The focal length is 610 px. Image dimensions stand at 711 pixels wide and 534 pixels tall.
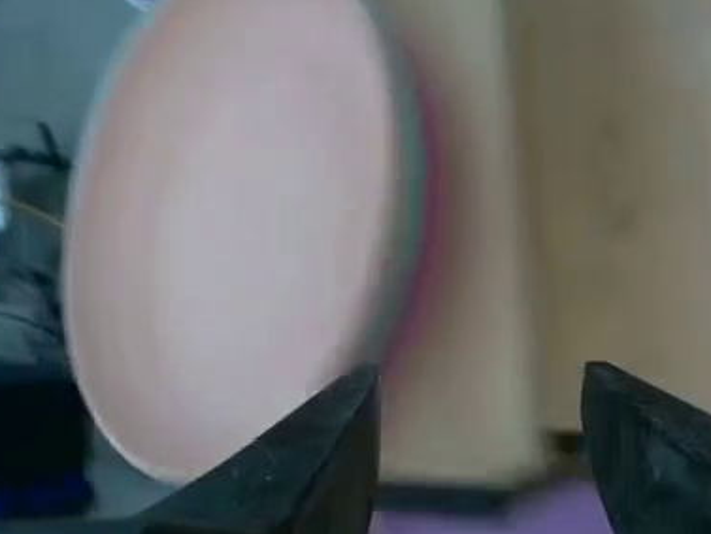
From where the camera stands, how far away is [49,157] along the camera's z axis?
7.326ft

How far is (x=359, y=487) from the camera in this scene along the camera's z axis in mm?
83

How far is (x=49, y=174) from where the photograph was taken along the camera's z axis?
2185 millimetres

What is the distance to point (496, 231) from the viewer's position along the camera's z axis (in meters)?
0.188

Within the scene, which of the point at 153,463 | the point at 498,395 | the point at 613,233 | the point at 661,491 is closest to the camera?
the point at 661,491

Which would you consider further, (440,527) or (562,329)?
(440,527)

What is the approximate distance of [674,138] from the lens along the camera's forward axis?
0.288 metres

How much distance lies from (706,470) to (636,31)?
304mm

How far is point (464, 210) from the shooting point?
7.67 inches

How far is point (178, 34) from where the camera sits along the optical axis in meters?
0.259

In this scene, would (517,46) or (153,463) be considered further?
(517,46)

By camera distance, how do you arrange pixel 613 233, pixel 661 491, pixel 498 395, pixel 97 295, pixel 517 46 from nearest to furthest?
pixel 661 491 → pixel 498 395 → pixel 97 295 → pixel 613 233 → pixel 517 46

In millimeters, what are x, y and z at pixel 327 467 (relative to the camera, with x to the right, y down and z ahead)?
(-3, 22, 67)

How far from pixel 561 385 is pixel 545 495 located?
5.9 cm

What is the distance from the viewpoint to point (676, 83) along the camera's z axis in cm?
29.0

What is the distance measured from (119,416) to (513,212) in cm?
16.5

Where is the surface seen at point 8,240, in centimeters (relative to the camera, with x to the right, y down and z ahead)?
(-118.9, -8.9, 226.9)

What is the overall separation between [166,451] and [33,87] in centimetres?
253.1

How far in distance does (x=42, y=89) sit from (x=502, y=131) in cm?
251.3

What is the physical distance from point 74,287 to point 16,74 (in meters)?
2.610

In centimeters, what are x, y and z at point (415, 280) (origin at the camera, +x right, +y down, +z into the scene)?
(2.0, 0.4, 20.0)

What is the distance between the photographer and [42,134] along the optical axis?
230.7 centimetres

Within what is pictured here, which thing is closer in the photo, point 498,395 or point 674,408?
point 674,408
